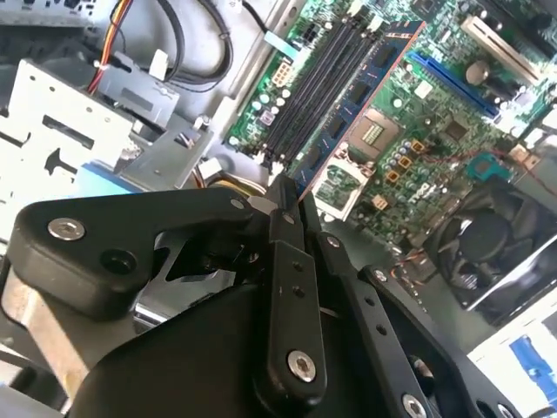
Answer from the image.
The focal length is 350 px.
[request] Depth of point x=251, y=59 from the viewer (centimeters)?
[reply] 32.0 cm
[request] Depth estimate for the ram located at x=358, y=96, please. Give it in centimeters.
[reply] 14.3 cm
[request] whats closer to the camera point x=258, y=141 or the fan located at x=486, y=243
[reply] the fan located at x=486, y=243
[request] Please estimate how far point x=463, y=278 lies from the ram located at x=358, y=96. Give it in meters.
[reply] 0.206 m
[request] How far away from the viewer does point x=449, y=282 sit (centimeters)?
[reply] 28.6 cm
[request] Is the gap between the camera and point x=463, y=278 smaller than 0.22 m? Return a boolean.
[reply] false
